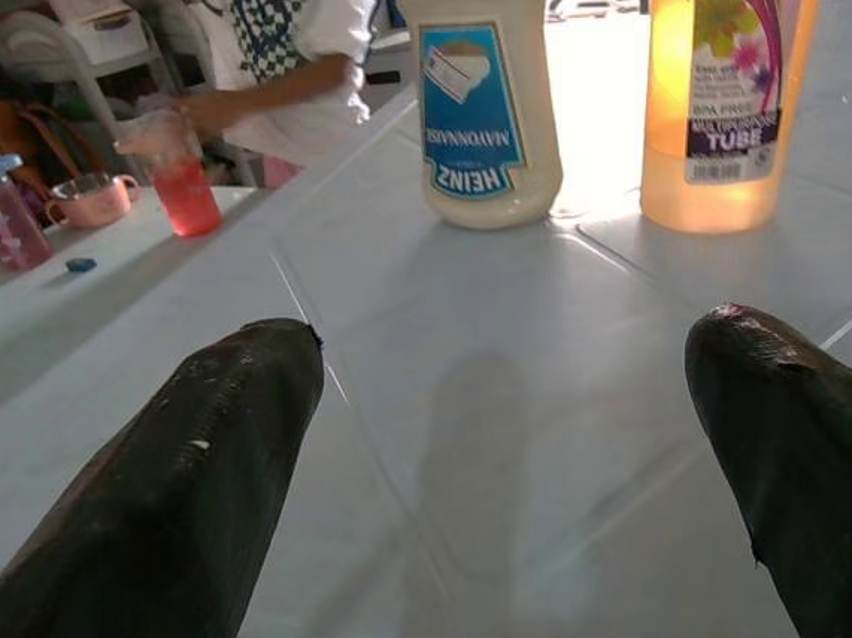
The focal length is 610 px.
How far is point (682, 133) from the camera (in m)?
0.22
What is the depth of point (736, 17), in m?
0.19
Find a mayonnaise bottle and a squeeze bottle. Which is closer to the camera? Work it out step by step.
Mayonnaise bottle: at (481, 96), depth ≈ 22.8 cm
Squeeze bottle: at (728, 82), depth ≈ 20.0 cm
Comparison: 20.0 < 22.8
Closer to the camera: squeeze bottle
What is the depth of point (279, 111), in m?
1.03
